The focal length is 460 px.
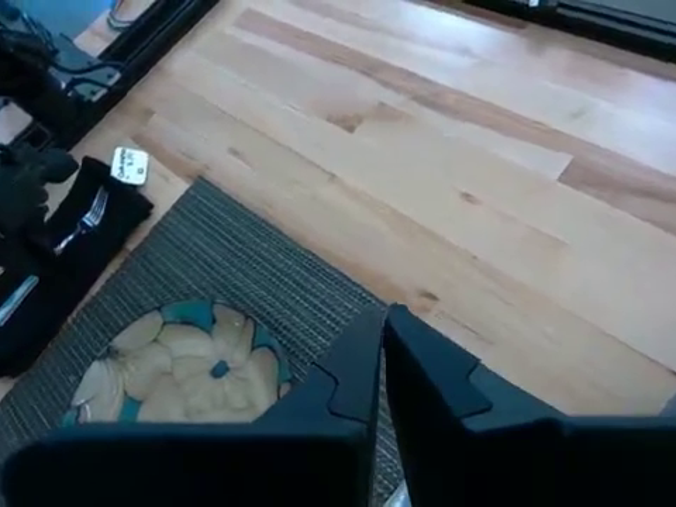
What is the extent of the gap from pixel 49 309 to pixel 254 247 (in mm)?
235

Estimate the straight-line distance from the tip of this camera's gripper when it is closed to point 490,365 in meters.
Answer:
0.257

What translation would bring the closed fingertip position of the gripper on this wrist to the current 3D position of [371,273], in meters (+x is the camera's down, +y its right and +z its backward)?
(-0.001, 0.015, -0.287)

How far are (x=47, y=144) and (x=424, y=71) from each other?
18.72 inches

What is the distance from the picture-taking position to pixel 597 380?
0.311m

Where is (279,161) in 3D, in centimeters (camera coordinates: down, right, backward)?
(-9.6, -6.1, -48.0)

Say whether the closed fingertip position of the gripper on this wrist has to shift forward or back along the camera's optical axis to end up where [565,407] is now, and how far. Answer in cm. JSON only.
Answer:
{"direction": "forward", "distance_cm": 20.1}

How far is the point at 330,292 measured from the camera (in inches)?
15.70

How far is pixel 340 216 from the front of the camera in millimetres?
429

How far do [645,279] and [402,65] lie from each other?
0.313m

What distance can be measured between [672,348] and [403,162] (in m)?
0.259

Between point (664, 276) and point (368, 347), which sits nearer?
point (368, 347)

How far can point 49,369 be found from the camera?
0.458 metres

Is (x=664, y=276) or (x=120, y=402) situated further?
(x=120, y=402)

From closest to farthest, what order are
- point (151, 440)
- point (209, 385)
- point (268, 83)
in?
1. point (151, 440)
2. point (209, 385)
3. point (268, 83)

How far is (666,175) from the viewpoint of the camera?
0.355 meters

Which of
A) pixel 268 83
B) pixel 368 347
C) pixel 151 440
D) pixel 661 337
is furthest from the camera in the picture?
pixel 268 83

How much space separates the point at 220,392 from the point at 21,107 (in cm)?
43.5

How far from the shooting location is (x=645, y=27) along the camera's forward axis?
405 millimetres

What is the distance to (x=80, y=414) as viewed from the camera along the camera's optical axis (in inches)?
15.80

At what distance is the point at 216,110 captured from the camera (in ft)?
1.777

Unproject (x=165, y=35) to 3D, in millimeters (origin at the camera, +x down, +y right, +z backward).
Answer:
(-292, -231, -616)

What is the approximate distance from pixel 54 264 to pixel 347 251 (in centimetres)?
32.7

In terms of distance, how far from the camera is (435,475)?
0.219 ft

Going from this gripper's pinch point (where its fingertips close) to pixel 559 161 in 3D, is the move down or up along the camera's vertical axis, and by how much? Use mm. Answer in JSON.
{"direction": "up", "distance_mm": 98}

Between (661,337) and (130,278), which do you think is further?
(130,278)

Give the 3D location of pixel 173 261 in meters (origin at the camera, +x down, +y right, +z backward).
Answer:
(0.008, -0.165, -0.464)
